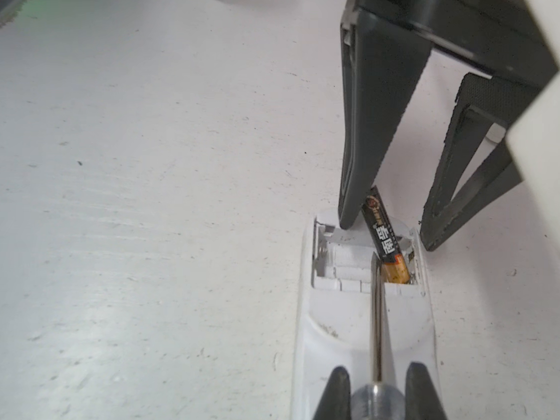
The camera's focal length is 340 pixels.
From the camera's viewpoint, the closer of the spot at x=361, y=119 and the spot at x=295, y=284 is the spot at x=361, y=119.
The 3D distance between the spot at x=90, y=333 and the screwdriver at x=378, y=330 comes to 10.2 cm.
The spot at x=210, y=362 and the spot at x=295, y=284 sit about 4.2 cm from each other.
